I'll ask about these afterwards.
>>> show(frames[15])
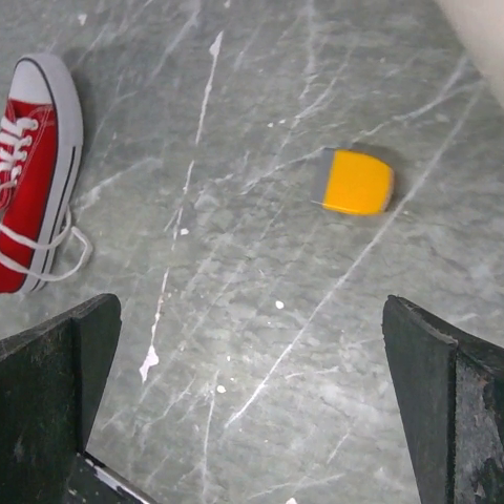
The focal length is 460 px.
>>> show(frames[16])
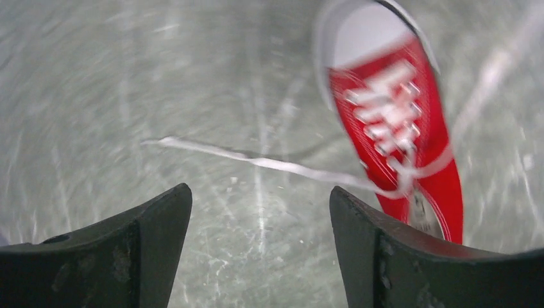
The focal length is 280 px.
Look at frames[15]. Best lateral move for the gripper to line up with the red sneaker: left.
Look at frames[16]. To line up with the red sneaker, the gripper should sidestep right.
